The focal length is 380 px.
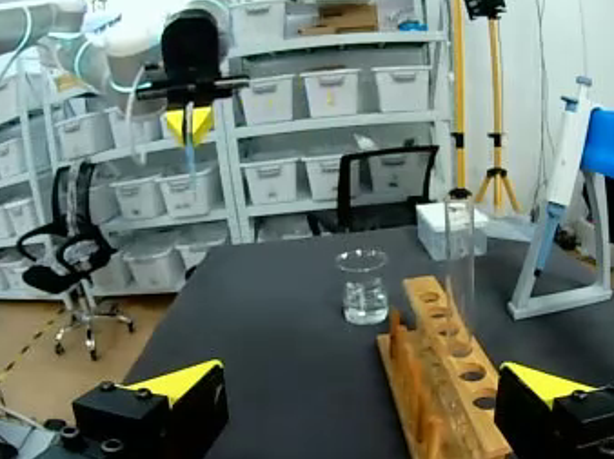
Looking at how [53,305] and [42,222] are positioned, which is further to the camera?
[53,305]

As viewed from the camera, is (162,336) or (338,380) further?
(162,336)

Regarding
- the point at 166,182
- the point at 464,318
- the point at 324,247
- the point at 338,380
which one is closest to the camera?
the point at 464,318

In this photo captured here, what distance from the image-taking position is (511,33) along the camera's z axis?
204.3 centimetres

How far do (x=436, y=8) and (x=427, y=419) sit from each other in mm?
2465

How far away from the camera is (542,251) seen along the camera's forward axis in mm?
372

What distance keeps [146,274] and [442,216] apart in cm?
194.1

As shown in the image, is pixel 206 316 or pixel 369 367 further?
pixel 206 316

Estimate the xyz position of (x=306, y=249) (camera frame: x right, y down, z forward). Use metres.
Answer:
(-0.002, 0.040, 0.769)

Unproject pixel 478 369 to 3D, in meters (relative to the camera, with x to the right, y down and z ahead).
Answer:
(0.125, 0.105, 0.251)

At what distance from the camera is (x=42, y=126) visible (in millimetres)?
2116

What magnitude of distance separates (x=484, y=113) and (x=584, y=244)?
1129mm

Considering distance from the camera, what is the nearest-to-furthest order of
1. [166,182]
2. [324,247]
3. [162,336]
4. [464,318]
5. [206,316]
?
[464,318] < [162,336] < [206,316] < [324,247] < [166,182]

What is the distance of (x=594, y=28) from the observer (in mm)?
1946

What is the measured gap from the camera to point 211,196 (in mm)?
2037

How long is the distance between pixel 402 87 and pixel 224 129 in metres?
0.914

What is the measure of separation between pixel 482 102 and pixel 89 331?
8.874 ft

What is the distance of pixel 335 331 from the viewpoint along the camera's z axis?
0.479 m

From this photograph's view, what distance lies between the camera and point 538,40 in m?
2.034

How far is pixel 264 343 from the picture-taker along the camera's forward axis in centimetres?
47.3

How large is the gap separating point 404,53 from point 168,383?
238.5cm

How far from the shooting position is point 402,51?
210.2 cm

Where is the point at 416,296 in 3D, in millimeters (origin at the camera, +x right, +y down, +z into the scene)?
(108, 67, 366)
